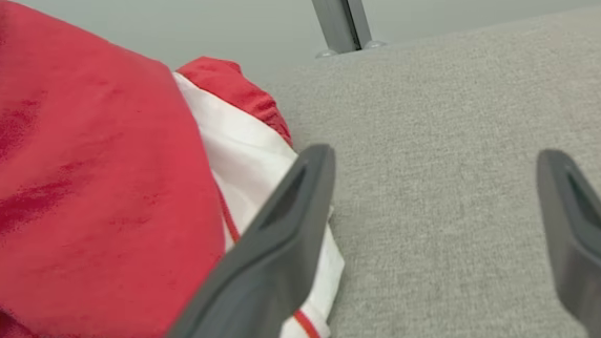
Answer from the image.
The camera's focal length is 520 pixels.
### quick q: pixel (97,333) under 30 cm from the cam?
yes

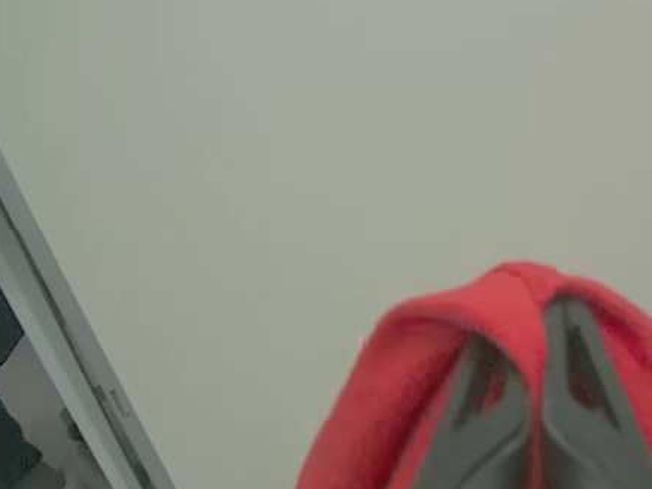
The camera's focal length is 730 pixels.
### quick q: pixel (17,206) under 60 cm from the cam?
no

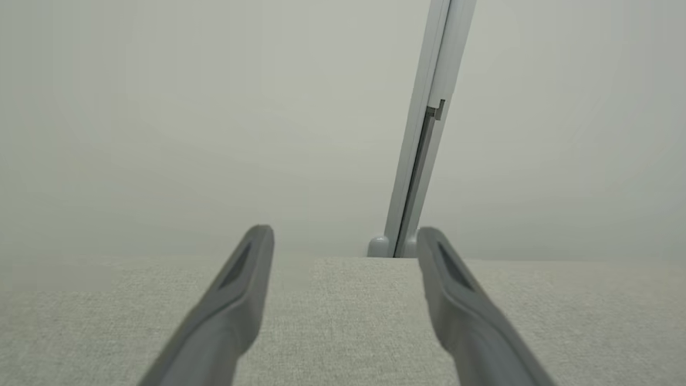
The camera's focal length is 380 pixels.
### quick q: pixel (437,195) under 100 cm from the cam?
yes

